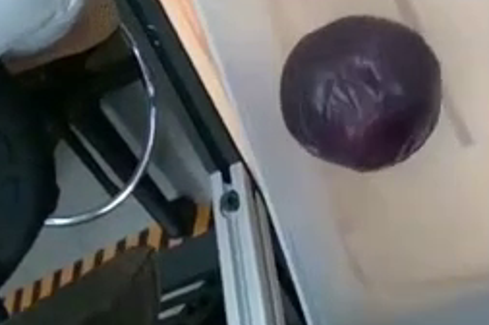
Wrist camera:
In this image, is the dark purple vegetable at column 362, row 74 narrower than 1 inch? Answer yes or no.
No.
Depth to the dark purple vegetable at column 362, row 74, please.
Approximately 23.9 centimeters.
